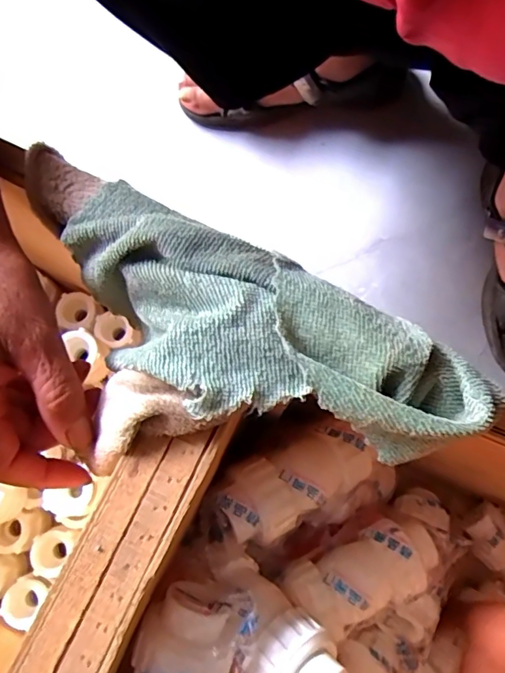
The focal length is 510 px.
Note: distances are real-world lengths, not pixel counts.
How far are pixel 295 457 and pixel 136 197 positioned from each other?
0.19m

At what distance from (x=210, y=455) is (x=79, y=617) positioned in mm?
88

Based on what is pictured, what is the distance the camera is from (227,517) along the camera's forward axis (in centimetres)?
30.5

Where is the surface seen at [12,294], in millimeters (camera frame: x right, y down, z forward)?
(-113, -20, 240)

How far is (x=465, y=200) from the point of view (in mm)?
563

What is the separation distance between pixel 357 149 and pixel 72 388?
0.45 metres

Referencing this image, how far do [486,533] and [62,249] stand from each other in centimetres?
43.0

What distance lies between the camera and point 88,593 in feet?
0.74

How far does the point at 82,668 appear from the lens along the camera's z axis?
218 mm

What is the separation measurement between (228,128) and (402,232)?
0.751 ft

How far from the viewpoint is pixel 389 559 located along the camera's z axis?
1.107ft

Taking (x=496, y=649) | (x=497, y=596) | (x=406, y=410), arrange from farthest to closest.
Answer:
(x=497, y=596), (x=496, y=649), (x=406, y=410)

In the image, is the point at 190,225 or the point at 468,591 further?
the point at 468,591

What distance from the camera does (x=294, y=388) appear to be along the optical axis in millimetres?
234

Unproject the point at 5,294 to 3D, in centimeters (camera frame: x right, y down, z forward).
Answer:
(-11.6, -2.0, 23.8)

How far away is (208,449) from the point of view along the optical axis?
240 mm

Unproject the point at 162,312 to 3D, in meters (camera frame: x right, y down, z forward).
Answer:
(-0.046, -0.012, 0.257)

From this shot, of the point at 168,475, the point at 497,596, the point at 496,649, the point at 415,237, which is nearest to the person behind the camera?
the point at 168,475

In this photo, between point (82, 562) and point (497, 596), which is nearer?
point (82, 562)

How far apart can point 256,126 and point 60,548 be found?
0.48m

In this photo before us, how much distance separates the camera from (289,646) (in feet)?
0.87

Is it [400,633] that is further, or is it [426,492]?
[426,492]

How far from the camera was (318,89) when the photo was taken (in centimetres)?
50.5
